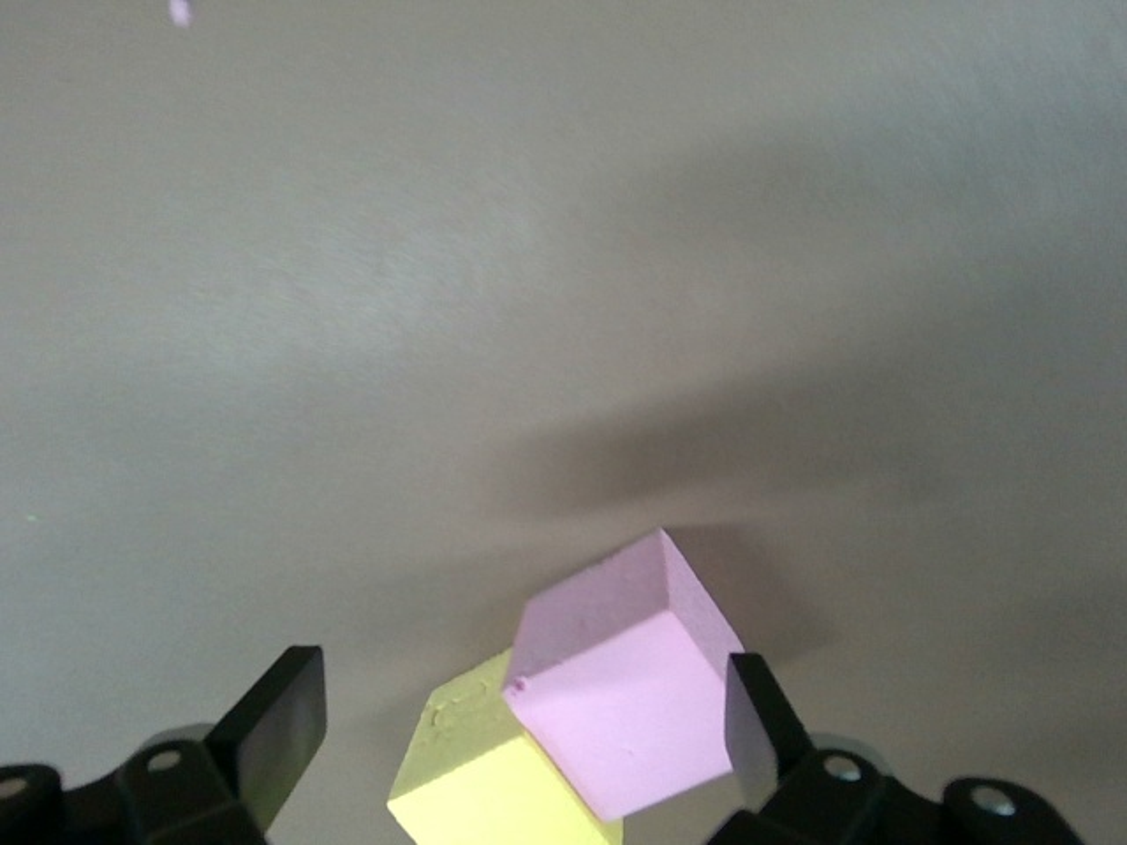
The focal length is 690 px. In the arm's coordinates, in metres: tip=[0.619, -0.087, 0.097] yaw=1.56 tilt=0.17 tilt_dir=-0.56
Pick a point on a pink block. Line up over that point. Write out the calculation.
Pink block: at (624, 646)
Going straight down, the gripper lands at: (565, 530)
Error right in the picture ≈ 0.023 m
Error up in the picture ≈ -0.014 m
Picture right, in the arm's axes = (cos(yaw), sin(yaw)) = (cos(1.56), sin(1.56)) = (0.011, 1.000)
Picture up, in the arm's axes = (-sin(yaw), cos(yaw)) = (-1.000, 0.011)
Move = error right × picture right + error up × picture up = 0.023 × (0.011, 1.000) + (-0.014) × (-1.000, 0.011) = (0.014, 0.023) m
Goal = tip + move = (0.619, -0.087) + (0.014, 0.023) = (0.633, -0.064) m
Length of the move = √(0.014² + 0.023²) = 0.027 m
Lined up before the move (within 0.02 m)? 0.027 ≥ 0.02, so no
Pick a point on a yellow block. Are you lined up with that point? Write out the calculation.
Yellow block: at (476, 782)
Going straight down, the gripper lands at: (565, 530)
Error right in the picture ≈ -0.025 m
Error up in the picture ≈ -0.064 m
Picture right, in the arm's axes = (cos(yaw), sin(yaw)) = (cos(1.56), sin(1.56)) = (0.011, 1.000)
Picture up, in the arm's axes = (-sin(yaw), cos(yaw)) = (-1.000, 0.011)
Move = error right × picture right + error up × picture up = -0.025 × (0.011, 1.000) + (-0.064) × (-1.000, 0.011) = (0.064, -0.026) m
Goal = tip + move = (0.619, -0.087) + (0.064, -0.026) = (0.683, -0.113) m
Length of the move = √(0.064² + (-0.026)²) = 0.069 m
Lined up (within 0.02 m)? 0.069 ≥ 0.02, so no
